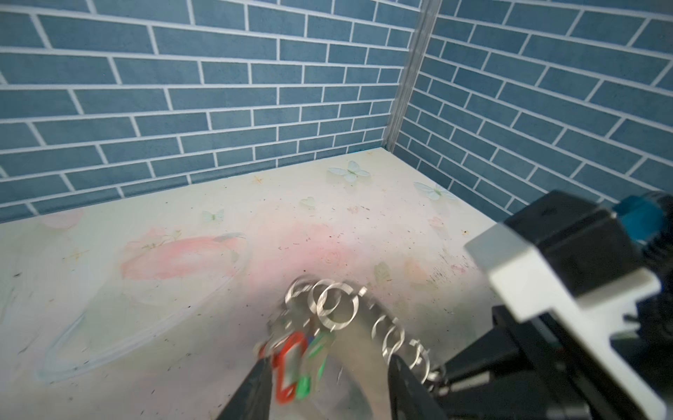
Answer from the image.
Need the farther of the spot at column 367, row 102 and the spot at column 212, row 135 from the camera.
The spot at column 367, row 102.
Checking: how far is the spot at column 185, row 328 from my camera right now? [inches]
12.0 inches.
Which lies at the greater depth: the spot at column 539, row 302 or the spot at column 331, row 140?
The spot at column 331, row 140.
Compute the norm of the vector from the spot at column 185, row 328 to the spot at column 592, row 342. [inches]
14.3 inches.
